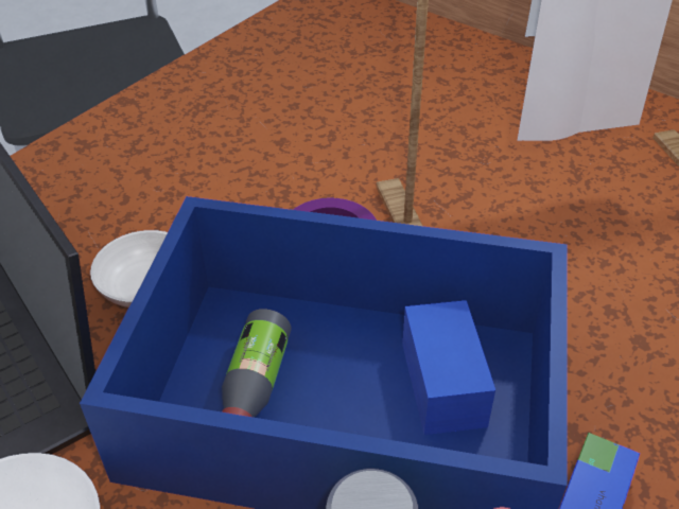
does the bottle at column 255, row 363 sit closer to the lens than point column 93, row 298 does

Yes.

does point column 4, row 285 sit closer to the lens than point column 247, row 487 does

No.

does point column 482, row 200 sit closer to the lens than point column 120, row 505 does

No.

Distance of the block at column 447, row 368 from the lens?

Approximately 75.0 cm.

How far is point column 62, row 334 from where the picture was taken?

Approximately 75.4 cm.

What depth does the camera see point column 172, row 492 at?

Approximately 72.8 cm.

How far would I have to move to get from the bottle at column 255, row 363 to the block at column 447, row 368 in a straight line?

Approximately 17.8 cm.

